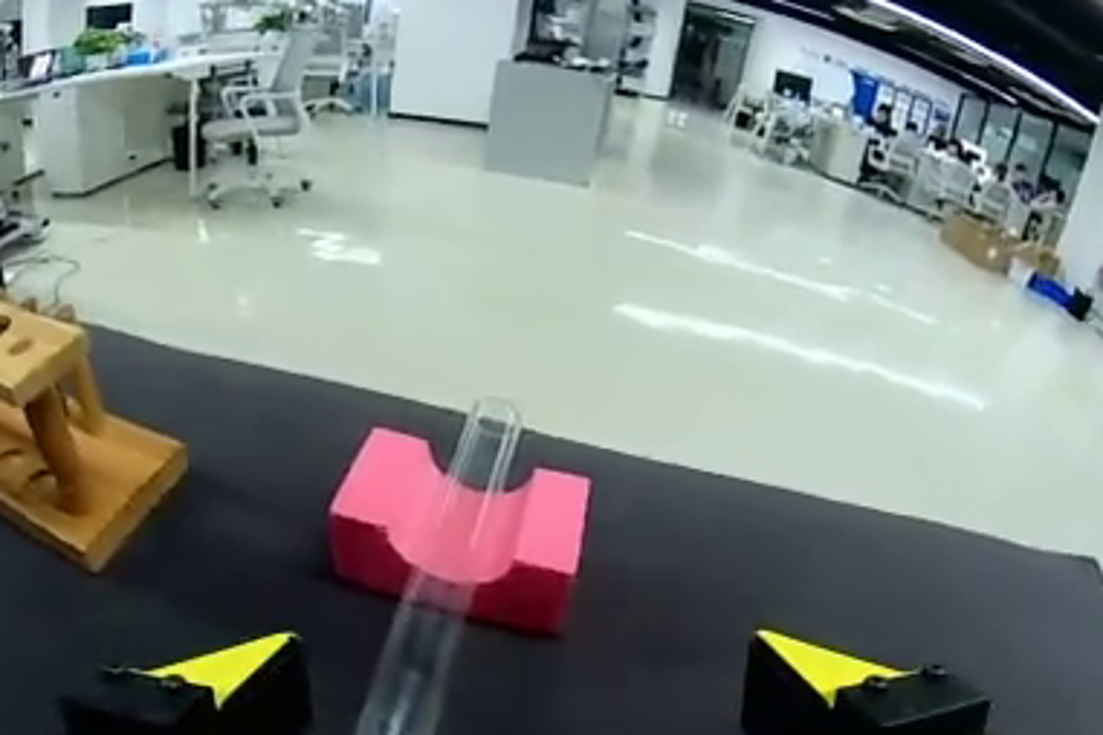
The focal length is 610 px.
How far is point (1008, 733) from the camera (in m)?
0.177
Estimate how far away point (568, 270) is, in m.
2.513
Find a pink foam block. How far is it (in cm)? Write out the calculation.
Position in the image: (519, 562)
Opposite edges: (335, 501), (577, 560)
Span in the image = √((577 - 335)² + (560 - 501)²) = 249 px
True span ≈ 7.8 cm
Distance = focal length · true span / span in the image = 610 · 7.8 / 249 = 19.1 cm
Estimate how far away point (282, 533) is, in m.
0.214
